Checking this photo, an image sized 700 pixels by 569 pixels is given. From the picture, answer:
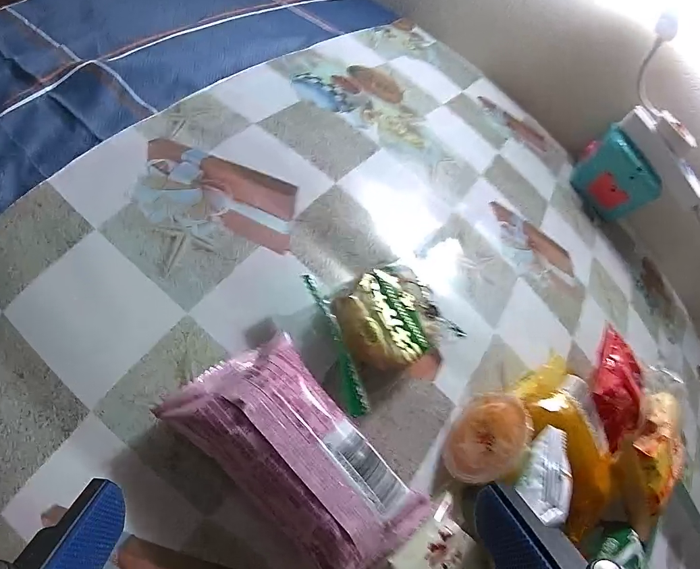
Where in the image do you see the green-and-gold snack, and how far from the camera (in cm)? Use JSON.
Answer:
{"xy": [385, 319], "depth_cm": 19.3}

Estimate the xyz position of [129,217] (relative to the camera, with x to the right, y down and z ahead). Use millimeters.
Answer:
(-109, -38, 188)

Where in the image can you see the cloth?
(138, 22)

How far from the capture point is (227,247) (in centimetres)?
20.2

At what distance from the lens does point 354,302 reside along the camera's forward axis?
0.19m

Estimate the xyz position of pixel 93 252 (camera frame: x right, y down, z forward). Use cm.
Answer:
(-12.1, -2.1, 17.2)

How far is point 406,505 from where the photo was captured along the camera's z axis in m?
0.14

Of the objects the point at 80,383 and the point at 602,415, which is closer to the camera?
the point at 80,383

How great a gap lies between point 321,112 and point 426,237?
0.387 ft

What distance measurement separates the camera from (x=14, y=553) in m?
0.10

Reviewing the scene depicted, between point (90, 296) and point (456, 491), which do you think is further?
point (456, 491)

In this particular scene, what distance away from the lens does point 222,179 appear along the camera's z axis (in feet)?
0.73

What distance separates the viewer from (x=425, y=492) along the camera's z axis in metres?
0.18

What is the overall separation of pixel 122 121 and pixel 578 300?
0.36 m

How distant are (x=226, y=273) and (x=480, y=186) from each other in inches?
8.63

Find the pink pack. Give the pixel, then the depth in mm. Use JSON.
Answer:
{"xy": [293, 461], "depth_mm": 132}

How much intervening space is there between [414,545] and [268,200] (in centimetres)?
19.0

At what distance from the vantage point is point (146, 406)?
151 millimetres

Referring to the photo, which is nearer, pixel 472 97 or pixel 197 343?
pixel 197 343

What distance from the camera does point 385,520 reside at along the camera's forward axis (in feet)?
0.45
